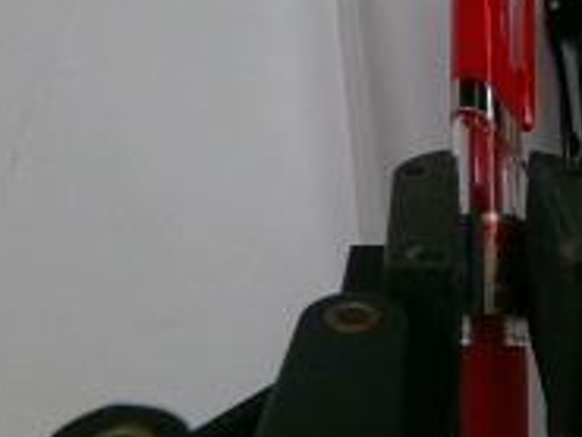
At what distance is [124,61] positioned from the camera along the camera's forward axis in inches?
6.16

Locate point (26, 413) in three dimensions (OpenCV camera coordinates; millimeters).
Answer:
(-48, 36, 144)

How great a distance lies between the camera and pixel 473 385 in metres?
0.085

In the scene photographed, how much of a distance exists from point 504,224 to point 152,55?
0.314 feet

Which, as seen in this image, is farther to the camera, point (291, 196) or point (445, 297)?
point (291, 196)

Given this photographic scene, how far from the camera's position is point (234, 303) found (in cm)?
14.0

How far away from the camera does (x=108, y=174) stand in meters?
0.151

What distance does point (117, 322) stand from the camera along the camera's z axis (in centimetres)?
14.4

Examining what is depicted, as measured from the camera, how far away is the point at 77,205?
0.151m

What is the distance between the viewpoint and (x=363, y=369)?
61 millimetres

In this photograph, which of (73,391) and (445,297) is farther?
(73,391)

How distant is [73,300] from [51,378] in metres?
0.015

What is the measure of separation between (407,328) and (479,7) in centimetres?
5.4

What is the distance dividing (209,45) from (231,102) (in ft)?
0.048

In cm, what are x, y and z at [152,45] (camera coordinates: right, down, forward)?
(-3.0, -3.8, 15.6)

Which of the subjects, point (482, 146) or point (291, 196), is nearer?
point (482, 146)

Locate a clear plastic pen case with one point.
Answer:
(385, 17)

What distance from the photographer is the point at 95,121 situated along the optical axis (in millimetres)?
154
